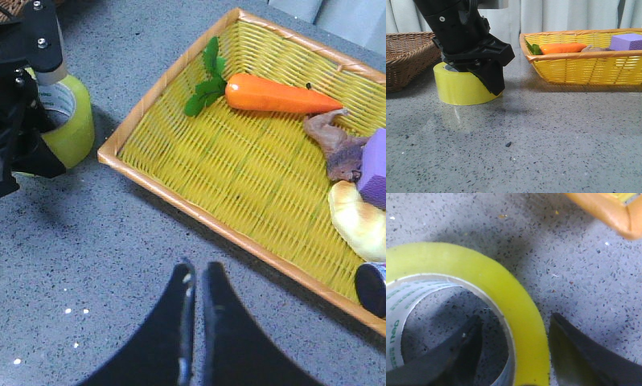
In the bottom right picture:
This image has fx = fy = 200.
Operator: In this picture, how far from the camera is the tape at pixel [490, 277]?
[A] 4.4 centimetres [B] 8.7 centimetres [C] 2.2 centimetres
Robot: B
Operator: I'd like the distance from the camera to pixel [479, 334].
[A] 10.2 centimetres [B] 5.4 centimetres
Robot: A
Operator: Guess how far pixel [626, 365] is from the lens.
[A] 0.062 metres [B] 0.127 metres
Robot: A
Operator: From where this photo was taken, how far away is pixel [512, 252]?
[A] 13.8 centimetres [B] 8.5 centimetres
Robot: A
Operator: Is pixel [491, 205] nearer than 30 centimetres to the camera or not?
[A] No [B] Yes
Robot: B
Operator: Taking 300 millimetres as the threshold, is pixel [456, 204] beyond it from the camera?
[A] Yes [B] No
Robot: B
